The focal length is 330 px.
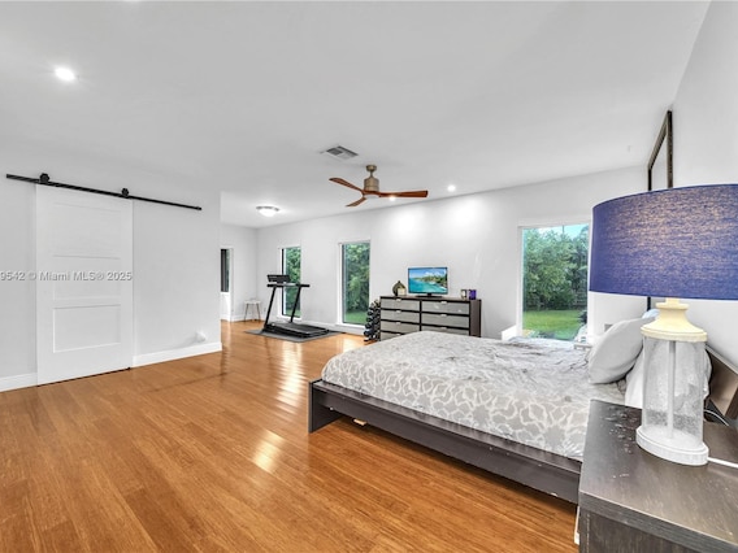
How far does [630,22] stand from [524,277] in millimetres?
3546

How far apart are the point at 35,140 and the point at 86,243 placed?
115 centimetres

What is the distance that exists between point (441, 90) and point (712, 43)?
58.0 inches

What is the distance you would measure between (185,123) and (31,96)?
1022 mm

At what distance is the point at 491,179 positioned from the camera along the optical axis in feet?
15.1

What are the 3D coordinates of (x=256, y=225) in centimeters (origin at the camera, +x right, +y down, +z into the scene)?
(-296, -136, 879)

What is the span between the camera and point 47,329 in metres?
3.80

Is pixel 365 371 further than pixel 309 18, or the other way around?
pixel 365 371

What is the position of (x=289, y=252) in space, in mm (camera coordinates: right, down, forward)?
(-2080, -634, 8687)

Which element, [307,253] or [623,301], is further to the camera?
[307,253]

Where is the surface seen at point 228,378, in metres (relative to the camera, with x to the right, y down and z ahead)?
(-1.66, 1.20, 3.93)

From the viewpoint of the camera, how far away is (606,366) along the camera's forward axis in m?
1.85

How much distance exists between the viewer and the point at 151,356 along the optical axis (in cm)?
455

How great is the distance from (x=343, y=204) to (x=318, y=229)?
162cm

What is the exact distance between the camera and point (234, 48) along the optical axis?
204 cm

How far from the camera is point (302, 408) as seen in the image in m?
3.03

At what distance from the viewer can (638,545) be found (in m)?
0.70

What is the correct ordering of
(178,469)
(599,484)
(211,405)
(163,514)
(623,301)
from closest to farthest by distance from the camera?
(599,484)
(163,514)
(178,469)
(211,405)
(623,301)

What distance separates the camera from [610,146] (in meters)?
3.36

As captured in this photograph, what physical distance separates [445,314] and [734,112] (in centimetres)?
420

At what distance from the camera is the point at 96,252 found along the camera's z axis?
4.14m

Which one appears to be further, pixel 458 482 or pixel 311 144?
pixel 311 144

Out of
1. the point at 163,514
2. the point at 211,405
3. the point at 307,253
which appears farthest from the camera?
the point at 307,253
